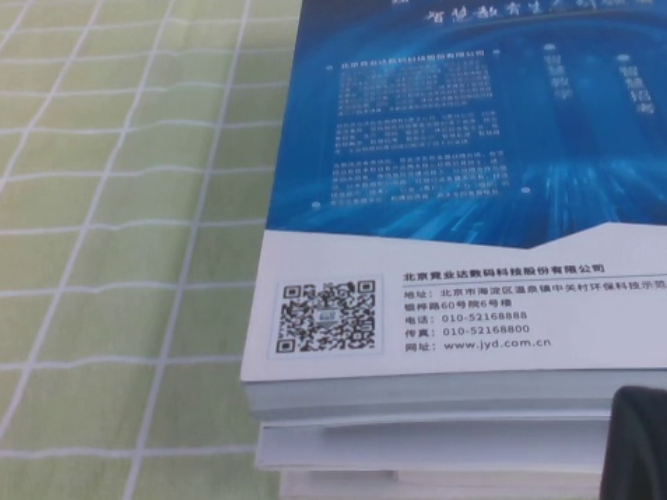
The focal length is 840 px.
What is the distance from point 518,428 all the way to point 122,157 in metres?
0.247

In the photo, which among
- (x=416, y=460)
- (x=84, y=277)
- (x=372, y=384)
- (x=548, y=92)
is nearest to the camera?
(x=372, y=384)

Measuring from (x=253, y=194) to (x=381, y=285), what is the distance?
151 millimetres

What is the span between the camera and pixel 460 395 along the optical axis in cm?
21.6

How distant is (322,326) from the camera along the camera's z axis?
0.228 m

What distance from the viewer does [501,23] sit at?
35.2cm

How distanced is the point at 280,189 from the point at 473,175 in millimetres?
63

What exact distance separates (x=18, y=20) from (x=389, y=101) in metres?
0.328

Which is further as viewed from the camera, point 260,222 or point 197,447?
point 260,222

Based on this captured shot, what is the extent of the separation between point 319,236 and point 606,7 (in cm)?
17.7

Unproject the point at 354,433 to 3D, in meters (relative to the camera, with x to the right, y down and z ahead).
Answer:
(0.006, 0.053, 0.241)

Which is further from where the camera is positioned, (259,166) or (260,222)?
(259,166)

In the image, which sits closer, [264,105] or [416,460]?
[416,460]

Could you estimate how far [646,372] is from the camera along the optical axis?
205 millimetres

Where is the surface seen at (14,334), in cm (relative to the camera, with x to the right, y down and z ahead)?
(-11.9, 3.2, 31.9)

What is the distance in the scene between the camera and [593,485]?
243mm

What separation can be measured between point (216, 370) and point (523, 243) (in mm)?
118

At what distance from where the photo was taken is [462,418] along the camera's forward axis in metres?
0.222

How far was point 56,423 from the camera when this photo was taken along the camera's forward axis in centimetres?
28.4

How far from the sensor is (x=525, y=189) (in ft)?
0.862

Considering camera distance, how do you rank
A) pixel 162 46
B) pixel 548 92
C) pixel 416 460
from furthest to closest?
pixel 162 46 → pixel 548 92 → pixel 416 460

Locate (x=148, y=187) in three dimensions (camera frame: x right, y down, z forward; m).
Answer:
(-0.083, -0.028, 0.386)

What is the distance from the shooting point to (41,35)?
523 mm
